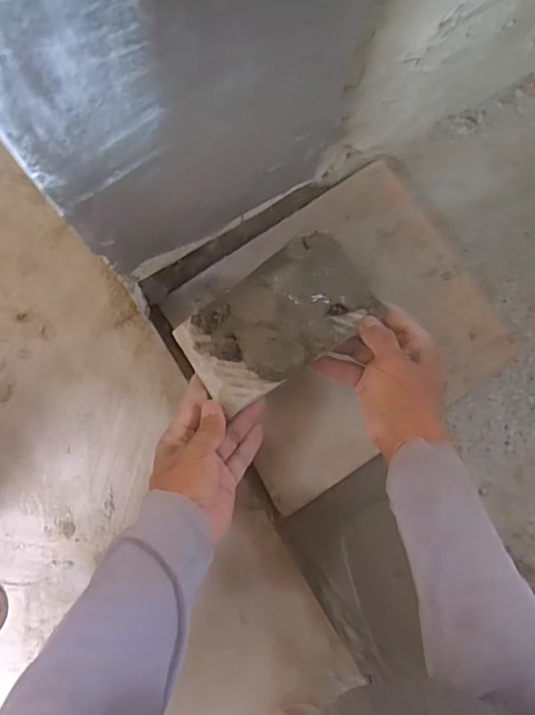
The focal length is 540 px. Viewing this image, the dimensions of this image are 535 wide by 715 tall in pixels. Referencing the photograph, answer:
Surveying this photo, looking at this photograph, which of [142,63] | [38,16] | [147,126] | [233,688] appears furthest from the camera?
[233,688]

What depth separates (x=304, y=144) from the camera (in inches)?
14.11

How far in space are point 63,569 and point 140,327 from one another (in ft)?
0.759

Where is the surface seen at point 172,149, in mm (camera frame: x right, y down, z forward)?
(-49, -107, 277)

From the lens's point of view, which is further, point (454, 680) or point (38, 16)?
point (454, 680)

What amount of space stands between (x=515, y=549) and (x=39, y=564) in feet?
1.485

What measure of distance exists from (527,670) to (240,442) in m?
0.260

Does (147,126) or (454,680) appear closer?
(147,126)

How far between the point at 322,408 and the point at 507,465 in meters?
0.198

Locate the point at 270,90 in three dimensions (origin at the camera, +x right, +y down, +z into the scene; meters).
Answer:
(0.001, -0.139, 0.279)

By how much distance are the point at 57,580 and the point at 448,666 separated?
0.333 meters

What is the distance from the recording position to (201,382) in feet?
1.552

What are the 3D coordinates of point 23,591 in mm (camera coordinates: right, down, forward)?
(-217, 208, 477)

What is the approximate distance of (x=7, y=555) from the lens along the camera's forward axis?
0.478 metres

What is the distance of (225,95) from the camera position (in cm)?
26.0

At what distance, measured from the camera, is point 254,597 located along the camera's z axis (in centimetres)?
49.2

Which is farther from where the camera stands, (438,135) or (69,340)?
(438,135)

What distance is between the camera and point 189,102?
250 millimetres

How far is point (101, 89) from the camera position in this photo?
0.211 metres

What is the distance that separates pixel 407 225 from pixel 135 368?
30.7cm

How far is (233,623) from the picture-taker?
48.9cm

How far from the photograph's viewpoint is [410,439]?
0.413 meters

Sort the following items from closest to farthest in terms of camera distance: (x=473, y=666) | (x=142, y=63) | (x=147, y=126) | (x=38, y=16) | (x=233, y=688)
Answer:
(x=38, y=16)
(x=142, y=63)
(x=147, y=126)
(x=473, y=666)
(x=233, y=688)
